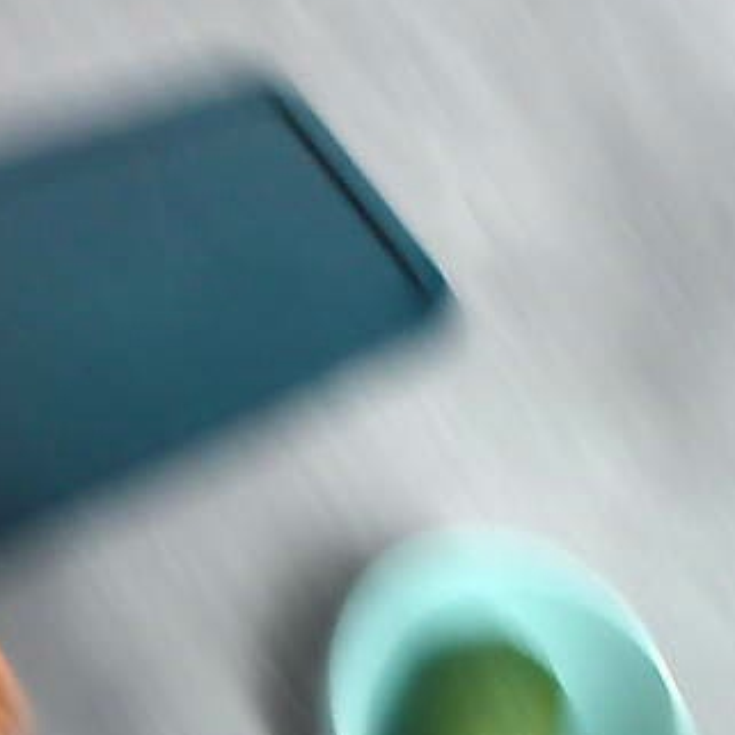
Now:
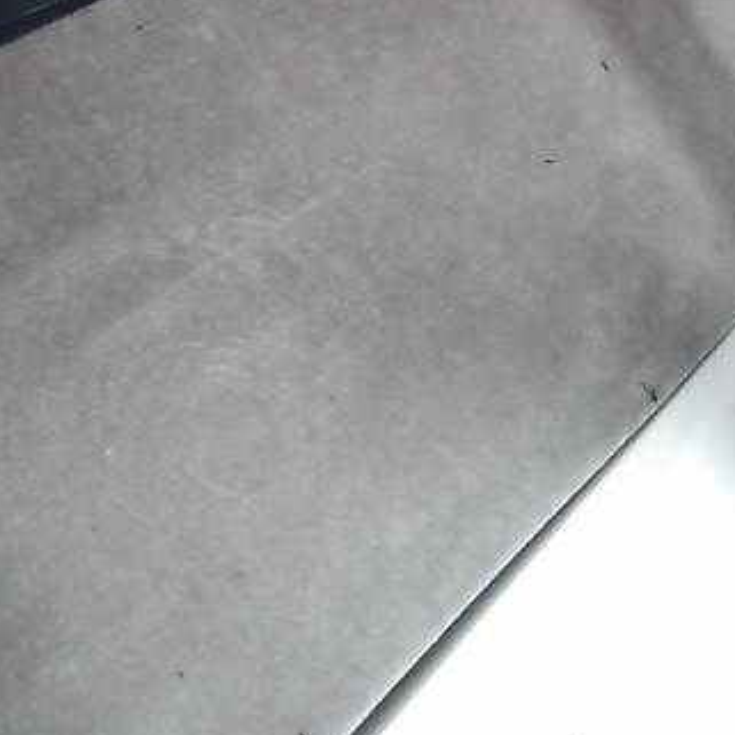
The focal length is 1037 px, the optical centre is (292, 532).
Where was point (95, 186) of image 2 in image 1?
[321, 535]
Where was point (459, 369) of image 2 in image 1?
hidden
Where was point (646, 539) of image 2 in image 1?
out of view
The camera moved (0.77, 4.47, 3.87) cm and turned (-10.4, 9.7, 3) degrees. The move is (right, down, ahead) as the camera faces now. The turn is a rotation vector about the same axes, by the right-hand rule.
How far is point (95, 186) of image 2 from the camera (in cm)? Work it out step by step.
Same point in image 1: (321, 535)
Lens distortion: small
Corrected for the turn = (321, 535) rotated by (10.4, -9.7, -3) degrees = (138, 347)
Shift in y = 347 - 186 = 161 px
Pixels from centre = 347 - 532 = -185 px
Depth = (focal length * move down - pixels from centre * move ahead) / shift = (1037 * 4.47 - (-185) * 3.87) / 161 = (4635.39 - (-715.95)) / 161 = 5351.34 / 161 = 33.2 cm
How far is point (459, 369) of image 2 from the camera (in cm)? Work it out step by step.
Same point in image 1: hidden, so can't triangulate
Depth by eye ~ 38.5 cm
